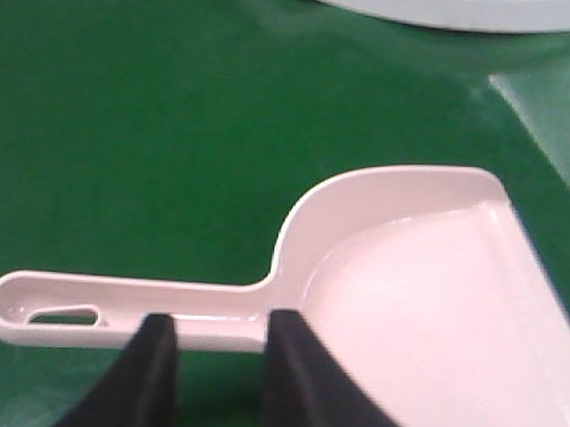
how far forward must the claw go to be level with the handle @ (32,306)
Approximately 143 mm
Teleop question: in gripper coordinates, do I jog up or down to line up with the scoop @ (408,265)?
Down
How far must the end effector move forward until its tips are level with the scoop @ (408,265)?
Approximately 239 mm
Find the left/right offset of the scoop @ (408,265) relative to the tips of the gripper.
114 mm to the right
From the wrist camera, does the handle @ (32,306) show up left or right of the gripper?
Left
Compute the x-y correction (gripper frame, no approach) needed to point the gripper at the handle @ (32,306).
78 mm to the left, 77 mm down
